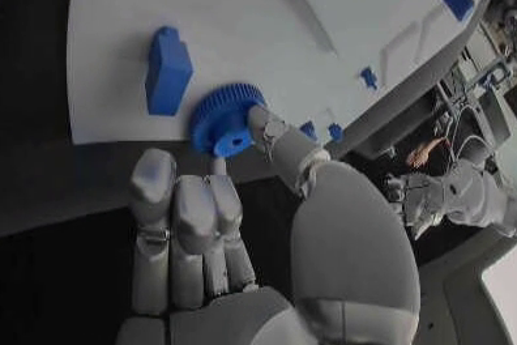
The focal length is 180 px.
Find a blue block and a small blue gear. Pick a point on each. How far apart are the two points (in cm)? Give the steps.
Blue block: pixel (171, 69), depth ≈ 5.2 cm
Small blue gear: pixel (218, 126), depth ≈ 11.1 cm
Offset across the image ≈ 0.4 cm
Depth offset = 11.1 - 5.2 = 5.9 cm
Straight-line distance = √(offset across the image² + depth offset²) = √(0.4² + 5.9²) = 5.9 cm
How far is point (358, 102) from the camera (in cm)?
24.3
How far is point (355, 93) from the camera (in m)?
0.209
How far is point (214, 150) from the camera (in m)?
0.125
